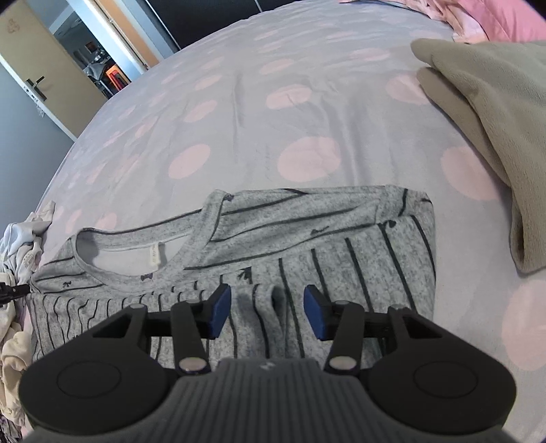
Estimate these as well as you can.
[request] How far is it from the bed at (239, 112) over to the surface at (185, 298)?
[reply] 11.7 in
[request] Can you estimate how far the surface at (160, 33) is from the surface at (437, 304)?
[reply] 87.3 in
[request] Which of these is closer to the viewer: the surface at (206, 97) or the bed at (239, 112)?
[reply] The bed at (239, 112)
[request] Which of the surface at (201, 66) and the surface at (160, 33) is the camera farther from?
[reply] The surface at (160, 33)
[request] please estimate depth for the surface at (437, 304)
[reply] 5.9 in
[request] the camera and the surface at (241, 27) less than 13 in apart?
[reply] Nope
